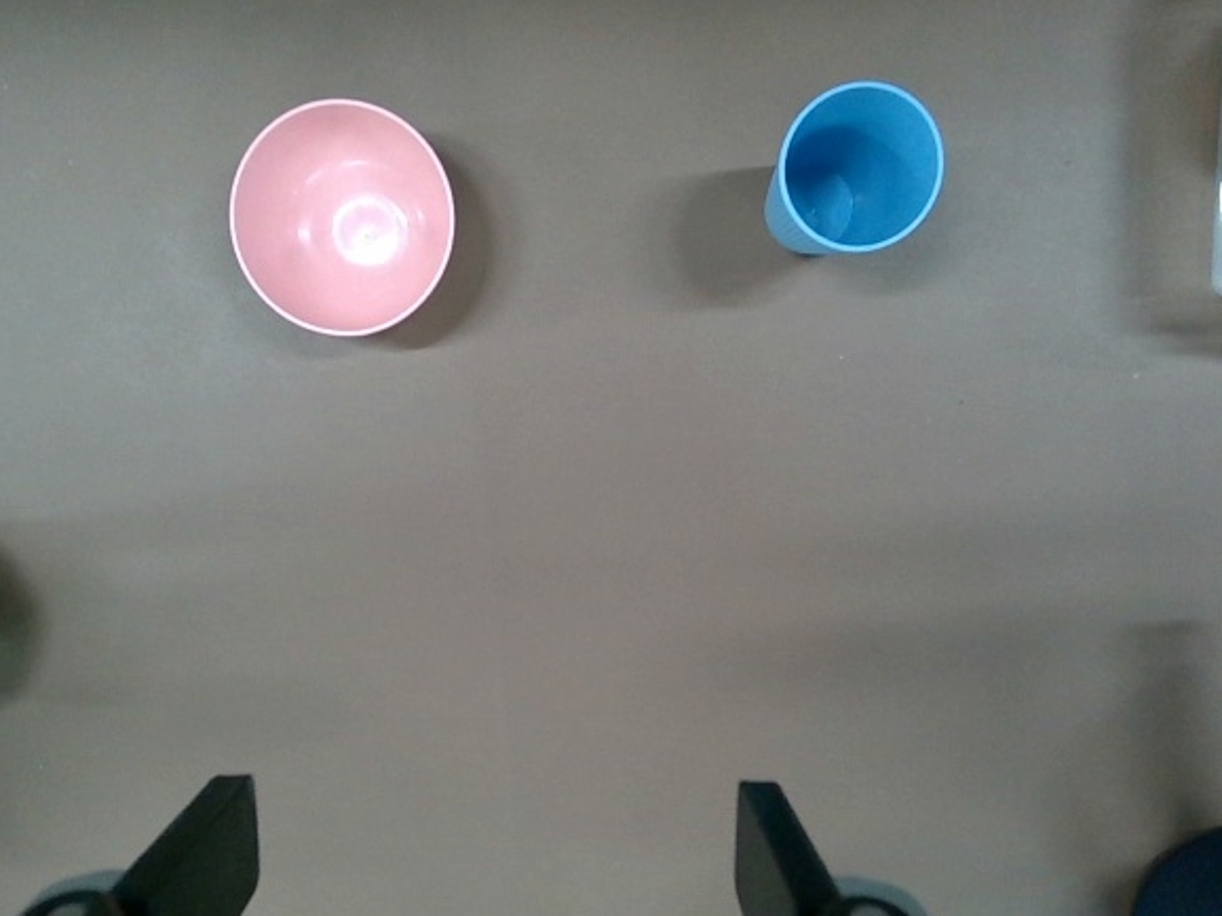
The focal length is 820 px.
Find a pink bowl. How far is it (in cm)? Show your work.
Location: (338, 201)
Endpoints: (341, 100), (341, 334)
Span in pixels = 334 - 100 = 234 px
Real span ≈ 13.7 cm
Depth = focal length · real span / span in pixels = 820 · 13.7 / 234 = 48.0 cm
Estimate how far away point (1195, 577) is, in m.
0.539
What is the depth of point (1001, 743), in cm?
56.3
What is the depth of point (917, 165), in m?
0.430
